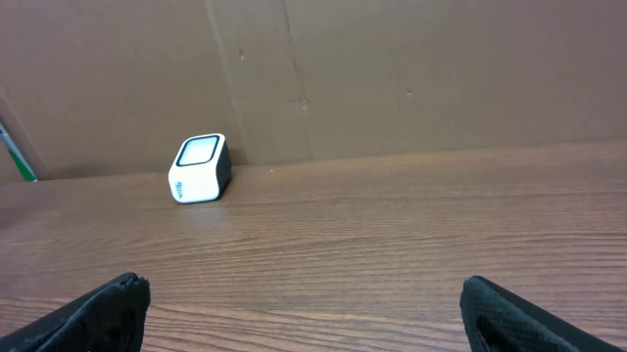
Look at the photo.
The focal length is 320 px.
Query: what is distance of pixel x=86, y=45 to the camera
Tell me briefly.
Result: Roughly 66.3 cm.
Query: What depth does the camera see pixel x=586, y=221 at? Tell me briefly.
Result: About 36.1 cm from the camera.
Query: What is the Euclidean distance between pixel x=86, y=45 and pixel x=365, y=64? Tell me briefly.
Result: roughly 58.5 cm
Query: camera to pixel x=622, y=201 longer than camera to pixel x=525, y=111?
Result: nope
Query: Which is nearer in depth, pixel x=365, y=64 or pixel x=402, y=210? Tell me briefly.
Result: Pixel x=402, y=210, by the look of it.
